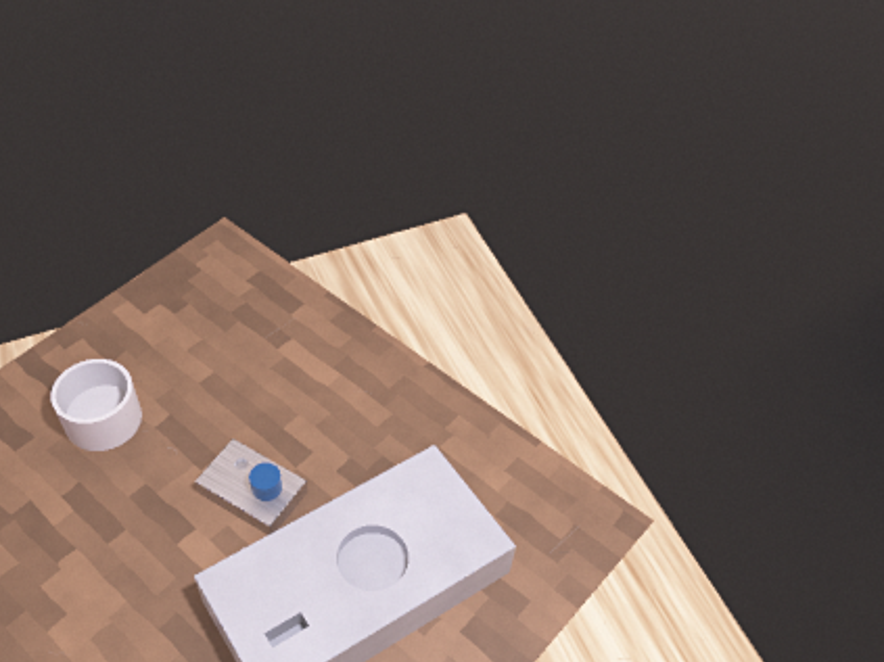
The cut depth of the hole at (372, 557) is 0.01 m.
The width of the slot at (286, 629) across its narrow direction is 0.01 m.
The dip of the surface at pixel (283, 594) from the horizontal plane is 0 degrees.
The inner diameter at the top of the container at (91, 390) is 0.05 m.
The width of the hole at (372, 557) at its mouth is 0.04 m.
